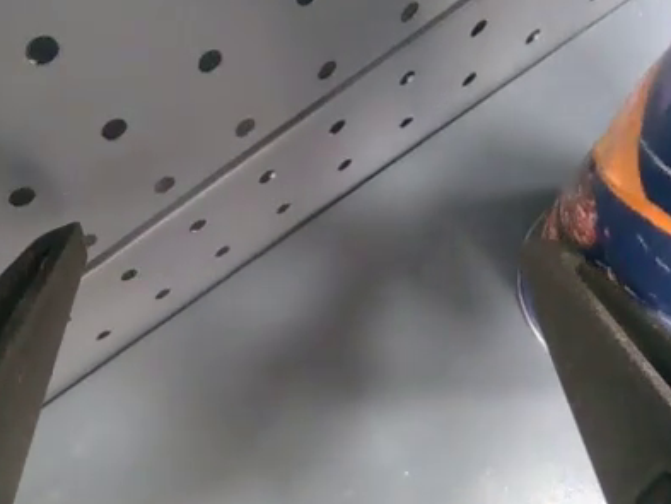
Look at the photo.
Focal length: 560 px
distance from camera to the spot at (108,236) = 14.3 centimetres
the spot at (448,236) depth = 19.5 centimetres
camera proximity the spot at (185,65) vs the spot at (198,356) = the spot at (185,65)
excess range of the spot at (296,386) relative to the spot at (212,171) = 3.3 centimetres
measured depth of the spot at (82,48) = 10.0 centimetres
